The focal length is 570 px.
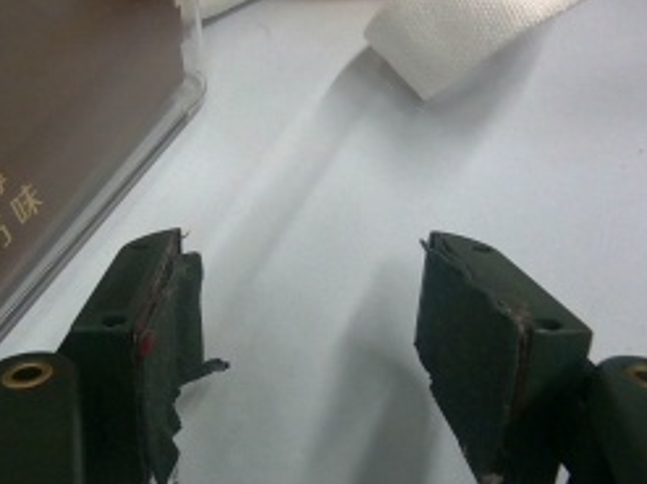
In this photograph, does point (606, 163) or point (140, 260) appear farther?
point (606, 163)

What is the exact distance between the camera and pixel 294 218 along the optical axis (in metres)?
0.134

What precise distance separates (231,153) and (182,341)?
0.068m

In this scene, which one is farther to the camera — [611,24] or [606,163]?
[611,24]

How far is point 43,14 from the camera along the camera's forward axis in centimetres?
9.1

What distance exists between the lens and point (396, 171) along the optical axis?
0.145 m

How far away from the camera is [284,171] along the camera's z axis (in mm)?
142

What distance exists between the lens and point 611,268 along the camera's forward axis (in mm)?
134

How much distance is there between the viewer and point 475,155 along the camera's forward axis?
0.150 meters

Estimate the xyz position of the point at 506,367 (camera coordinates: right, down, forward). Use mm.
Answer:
(21, 14, 67)

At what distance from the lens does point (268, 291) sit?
0.123 m

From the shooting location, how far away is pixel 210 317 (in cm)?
11.8

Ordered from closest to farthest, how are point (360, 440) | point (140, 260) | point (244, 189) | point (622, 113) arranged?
point (140, 260), point (360, 440), point (244, 189), point (622, 113)

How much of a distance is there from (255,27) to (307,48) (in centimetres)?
1.8

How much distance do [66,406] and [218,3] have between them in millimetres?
142

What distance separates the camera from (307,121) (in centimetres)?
15.2

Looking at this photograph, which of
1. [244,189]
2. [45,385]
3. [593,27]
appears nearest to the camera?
[45,385]

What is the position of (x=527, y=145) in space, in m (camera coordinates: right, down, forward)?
(0.051, -0.024, 0.153)

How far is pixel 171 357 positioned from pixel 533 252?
88 millimetres

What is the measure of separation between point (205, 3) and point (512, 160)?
9.7 centimetres

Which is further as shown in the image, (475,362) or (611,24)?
(611,24)

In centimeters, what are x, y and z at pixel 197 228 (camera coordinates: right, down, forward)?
(-2.9, -0.3, 13.0)
